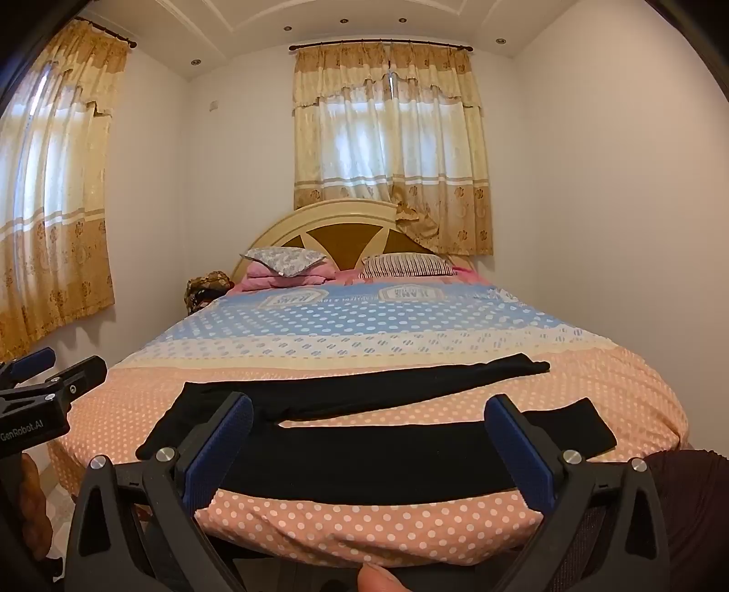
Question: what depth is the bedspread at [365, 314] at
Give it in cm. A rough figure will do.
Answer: Approximately 105 cm.

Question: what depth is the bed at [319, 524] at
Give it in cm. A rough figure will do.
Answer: Approximately 27 cm.

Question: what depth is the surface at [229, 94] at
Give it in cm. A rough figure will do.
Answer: Approximately 166 cm.

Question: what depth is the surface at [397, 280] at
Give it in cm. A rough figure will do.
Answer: Approximately 164 cm.

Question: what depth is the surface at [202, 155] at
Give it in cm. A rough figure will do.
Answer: Approximately 179 cm.

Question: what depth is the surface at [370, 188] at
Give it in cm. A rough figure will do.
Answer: Approximately 197 cm.

